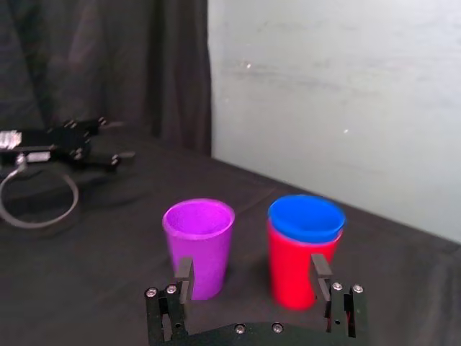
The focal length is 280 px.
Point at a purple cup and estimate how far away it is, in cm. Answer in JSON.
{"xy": [197, 225], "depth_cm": 29.5}
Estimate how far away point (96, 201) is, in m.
0.445
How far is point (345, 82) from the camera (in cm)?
68.1
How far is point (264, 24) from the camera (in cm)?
77.3
